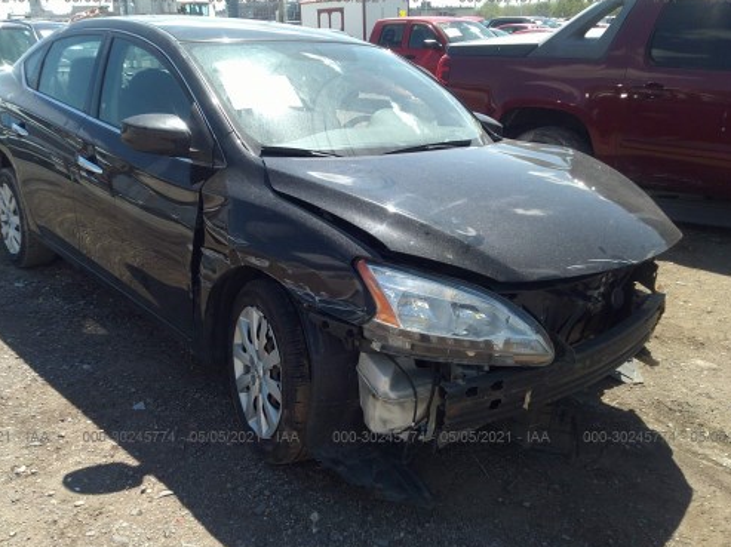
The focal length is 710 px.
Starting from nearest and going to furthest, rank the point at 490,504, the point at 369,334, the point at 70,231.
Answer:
the point at 369,334
the point at 490,504
the point at 70,231

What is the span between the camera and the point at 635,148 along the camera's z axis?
18.6 feet

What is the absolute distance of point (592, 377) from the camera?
2596 mm

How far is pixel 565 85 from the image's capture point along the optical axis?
5933 mm

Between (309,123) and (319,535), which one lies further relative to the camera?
(309,123)

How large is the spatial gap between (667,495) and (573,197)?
1.20 metres

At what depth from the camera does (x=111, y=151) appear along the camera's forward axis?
11.2 ft

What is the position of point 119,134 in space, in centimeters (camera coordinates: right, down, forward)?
(-123, -69, 345)

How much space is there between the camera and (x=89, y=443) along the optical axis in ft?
9.85

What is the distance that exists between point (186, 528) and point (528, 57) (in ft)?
16.5

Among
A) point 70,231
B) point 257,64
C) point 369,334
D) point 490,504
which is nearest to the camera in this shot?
point 369,334

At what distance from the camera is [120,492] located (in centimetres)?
269

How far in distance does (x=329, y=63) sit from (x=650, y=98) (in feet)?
10.2

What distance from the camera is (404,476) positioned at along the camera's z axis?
2531 millimetres

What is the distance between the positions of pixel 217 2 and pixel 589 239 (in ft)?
85.1

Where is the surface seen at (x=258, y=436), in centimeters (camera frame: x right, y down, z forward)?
(-43, 66, 284)

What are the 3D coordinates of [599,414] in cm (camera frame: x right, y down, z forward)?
(105, 63, 327)

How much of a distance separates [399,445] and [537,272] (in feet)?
2.63

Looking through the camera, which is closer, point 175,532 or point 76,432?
point 175,532

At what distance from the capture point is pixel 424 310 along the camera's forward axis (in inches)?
89.6

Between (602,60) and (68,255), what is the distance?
4.34 m

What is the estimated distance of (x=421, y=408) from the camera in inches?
91.0
